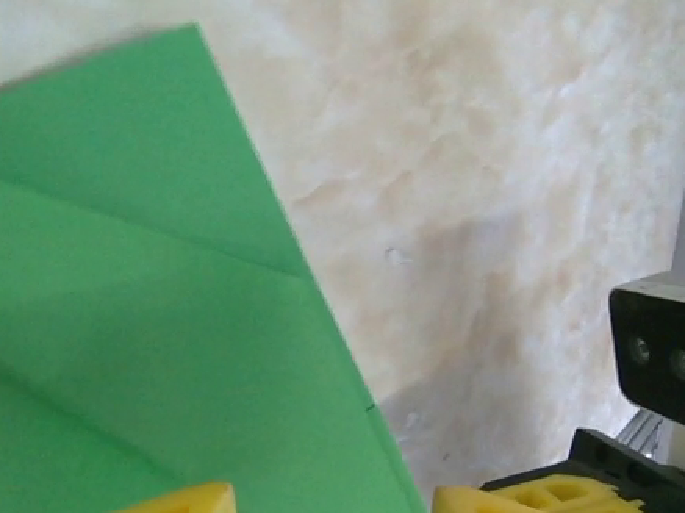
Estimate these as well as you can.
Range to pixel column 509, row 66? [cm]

about 26.3 centimeters

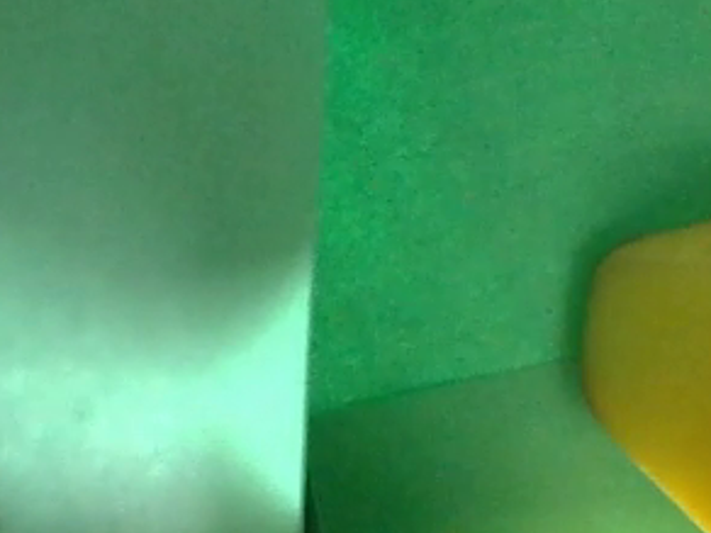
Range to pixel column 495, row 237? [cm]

about 7.9 centimeters

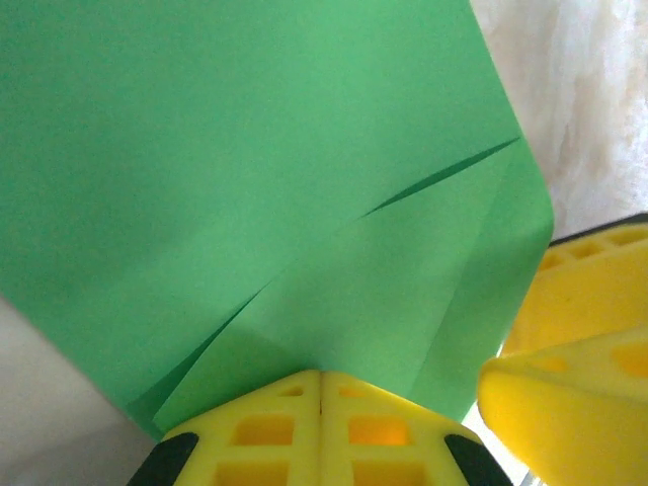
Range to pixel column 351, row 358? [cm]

about 9.9 centimeters

